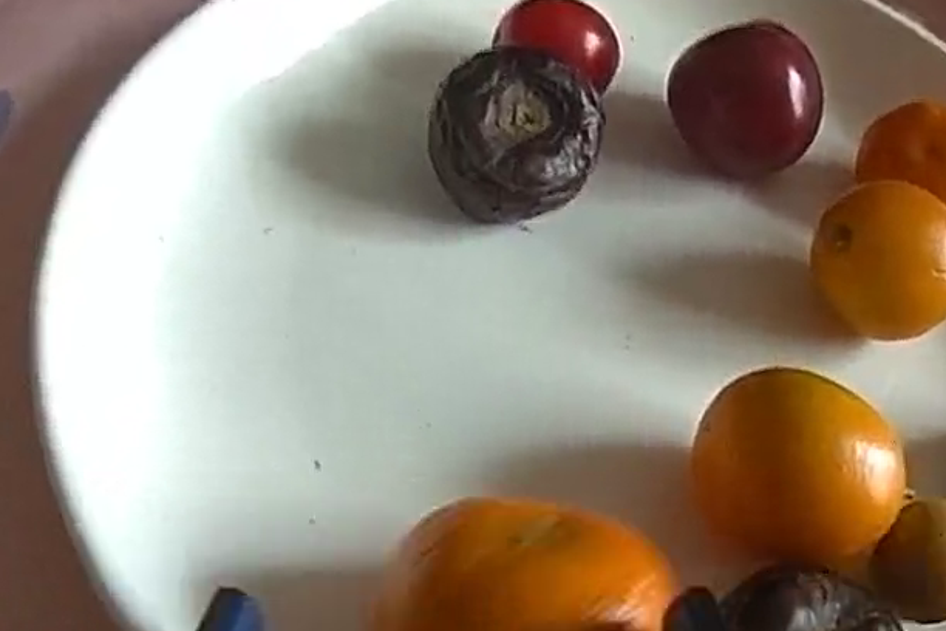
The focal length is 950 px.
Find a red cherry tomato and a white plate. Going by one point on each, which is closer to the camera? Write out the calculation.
Red cherry tomato: pixel (564, 28), depth ≈ 21.9 cm
White plate: pixel (282, 350), depth ≈ 19.3 cm
Depths: 19.3 < 21.9
Answer: white plate
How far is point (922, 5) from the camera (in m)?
0.32
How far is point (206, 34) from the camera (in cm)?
20.7
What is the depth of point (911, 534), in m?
0.16
